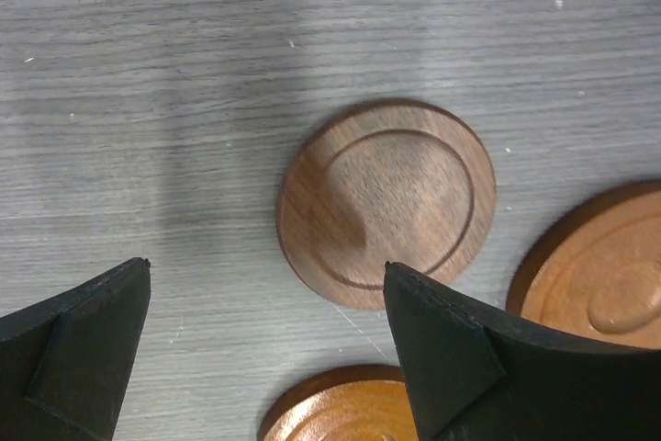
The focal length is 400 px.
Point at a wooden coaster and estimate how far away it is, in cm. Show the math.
Location: (387, 195)
Opposite edges: (280, 242), (488, 160)
Span in pixels = sqrt((488 - 280)^2 + (242 - 160)^2) = 224 px
Real span ≈ 9.0 cm
Depth = focal length * real span / span in pixels = 400 * 9.0 / 224 = 16.1 cm
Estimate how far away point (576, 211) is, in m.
0.169
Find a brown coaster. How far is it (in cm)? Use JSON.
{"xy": [588, 280], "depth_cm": 17.7}
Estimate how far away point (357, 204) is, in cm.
16.1
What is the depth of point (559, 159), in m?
0.162
